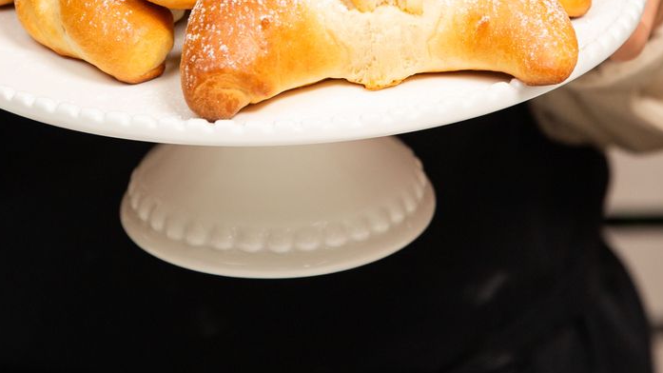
In this image, the depth of the white cake stand is roughly 93 centimeters.
From the lens, the croissant located at [366, 14] is about 85 centimeters away.
Taking depth into account, the white cake stand located at [259, 152] and the croissant located at [366, 14] are 11 centimeters apart.
